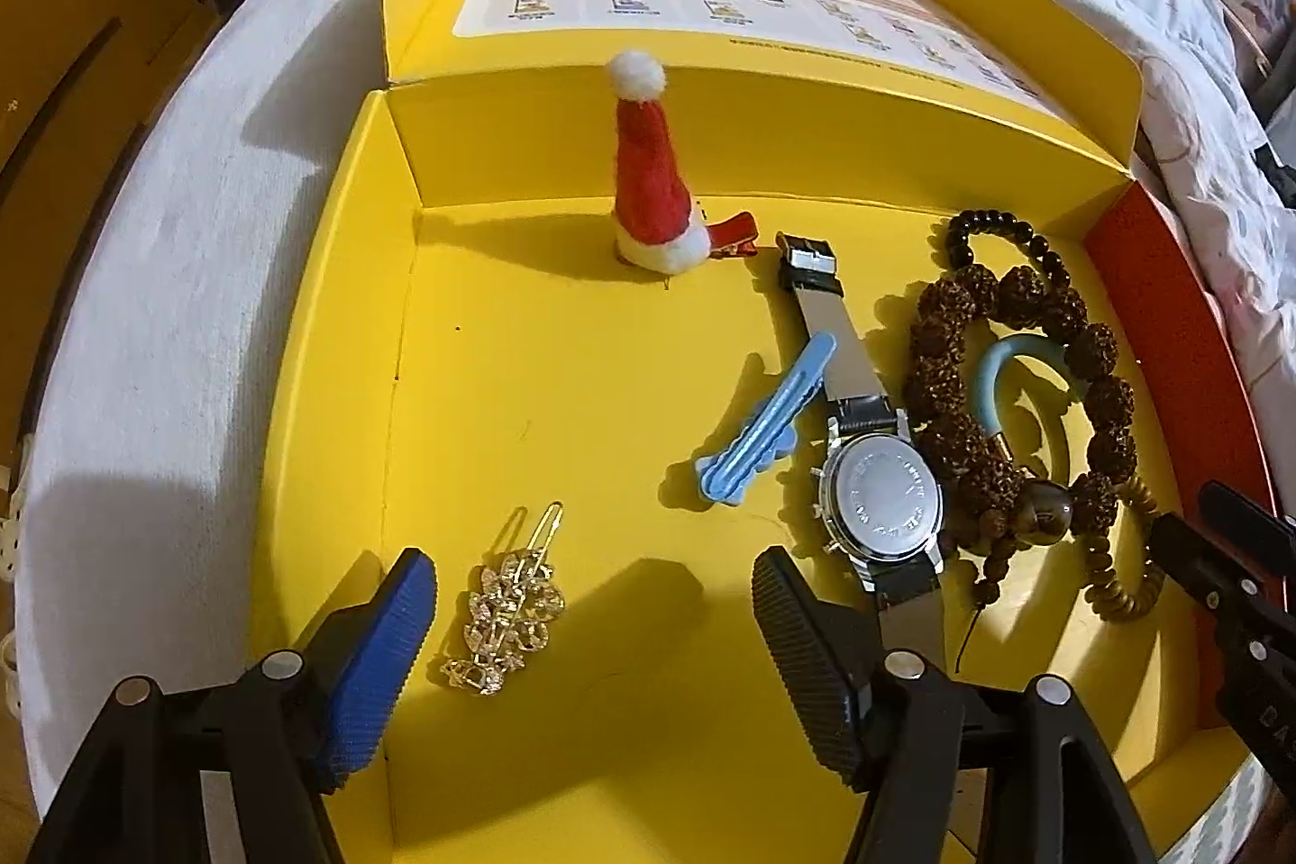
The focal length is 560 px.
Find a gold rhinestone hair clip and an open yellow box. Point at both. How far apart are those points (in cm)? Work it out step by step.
Gold rhinestone hair clip: at (510, 610), depth ≈ 12.9 cm
Open yellow box: at (490, 386), depth ≈ 15.7 cm
Gap in the image plane ≈ 5.6 cm
Depth gap = 15.7 - 12.9 = 2.8 cm
Distance = √(gap in the image plane² + depth gap²) = √(5.6² + 2.8²) = 6.3 cm
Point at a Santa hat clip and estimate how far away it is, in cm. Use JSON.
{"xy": [654, 173], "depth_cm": 13.7}
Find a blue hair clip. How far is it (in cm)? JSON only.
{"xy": [762, 432], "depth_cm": 13.9}
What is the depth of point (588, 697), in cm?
12.3
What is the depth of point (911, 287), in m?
0.171
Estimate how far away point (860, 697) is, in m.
0.066
